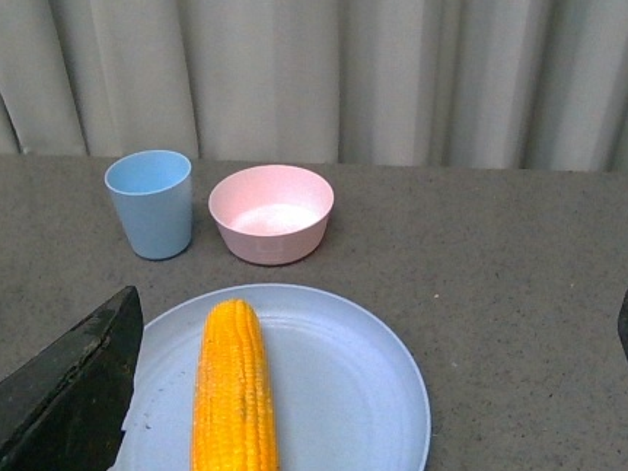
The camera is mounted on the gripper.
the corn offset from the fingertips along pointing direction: 5.0 inches
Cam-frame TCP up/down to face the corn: down
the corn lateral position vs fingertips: 2.3 inches left
